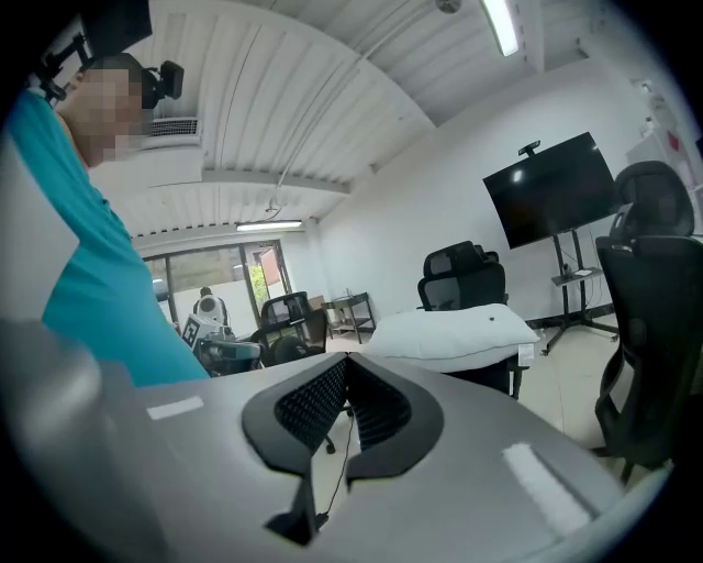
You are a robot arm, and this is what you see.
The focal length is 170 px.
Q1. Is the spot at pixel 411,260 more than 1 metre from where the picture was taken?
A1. Yes.

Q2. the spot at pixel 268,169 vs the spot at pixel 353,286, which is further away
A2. spot at pixel 353,286

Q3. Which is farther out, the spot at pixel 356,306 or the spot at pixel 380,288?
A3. spot at pixel 356,306

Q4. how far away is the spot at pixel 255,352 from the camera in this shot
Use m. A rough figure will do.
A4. 0.3

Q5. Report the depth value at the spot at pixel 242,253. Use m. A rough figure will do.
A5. 3.4

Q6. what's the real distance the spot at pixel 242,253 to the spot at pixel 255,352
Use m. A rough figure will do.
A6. 3.9

